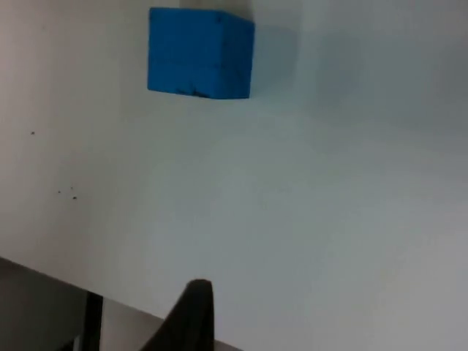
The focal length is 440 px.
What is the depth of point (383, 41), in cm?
26.5
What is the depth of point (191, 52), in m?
0.263
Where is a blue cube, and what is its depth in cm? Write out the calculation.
Position in the image: (200, 55)
Edges: (149, 51), (252, 56)
Size in pixels = √((252 − 149)² + (56 − 51)²) = 103 px
Physical size ≈ 6.6 cm
Distance = focal length × physical size / size in pixels = 440 × 6.6 / 103 = 28.2 cm
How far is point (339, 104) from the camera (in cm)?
28.1
